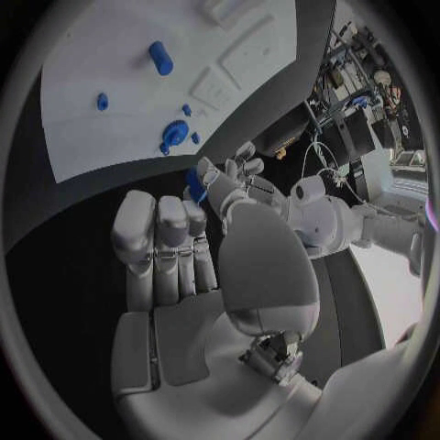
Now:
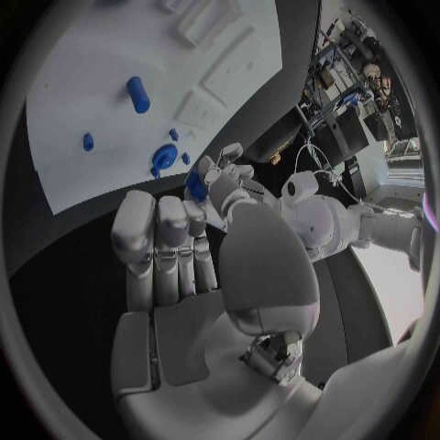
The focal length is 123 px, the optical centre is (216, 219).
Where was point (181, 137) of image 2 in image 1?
[193, 114]
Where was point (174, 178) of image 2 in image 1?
[182, 158]
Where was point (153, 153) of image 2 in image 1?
[164, 127]
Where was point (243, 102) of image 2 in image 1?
[256, 88]
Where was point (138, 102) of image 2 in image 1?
[161, 63]
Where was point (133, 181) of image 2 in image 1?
[141, 155]
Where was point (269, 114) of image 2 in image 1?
[279, 104]
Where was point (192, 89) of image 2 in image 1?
[210, 66]
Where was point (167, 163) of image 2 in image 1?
[177, 140]
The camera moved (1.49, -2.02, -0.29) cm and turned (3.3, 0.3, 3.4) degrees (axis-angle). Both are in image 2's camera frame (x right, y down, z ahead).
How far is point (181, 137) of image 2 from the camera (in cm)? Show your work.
In image 1: (193, 114)
Lens distortion: too large to triangulate
Depth by eye ≈ 23.2 cm
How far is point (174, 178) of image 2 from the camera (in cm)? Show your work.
In image 1: (182, 158)
Lens distortion: too large to triangulate
Depth by eye ≈ 39.1 cm
